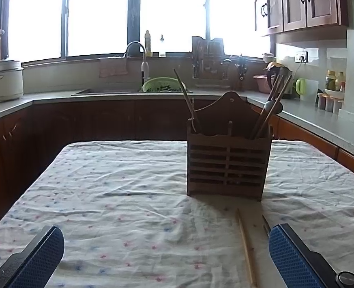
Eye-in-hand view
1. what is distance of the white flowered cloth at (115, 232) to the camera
Roughly 339 mm from the viewpoint.
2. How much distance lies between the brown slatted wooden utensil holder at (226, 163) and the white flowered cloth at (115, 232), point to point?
I get 220 mm.
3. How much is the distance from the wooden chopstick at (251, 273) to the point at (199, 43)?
approx 1868 mm
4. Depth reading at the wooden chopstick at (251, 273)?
It's 263 mm away.
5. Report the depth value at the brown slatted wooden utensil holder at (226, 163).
432 mm, roughly.
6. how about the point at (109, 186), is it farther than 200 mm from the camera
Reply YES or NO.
YES
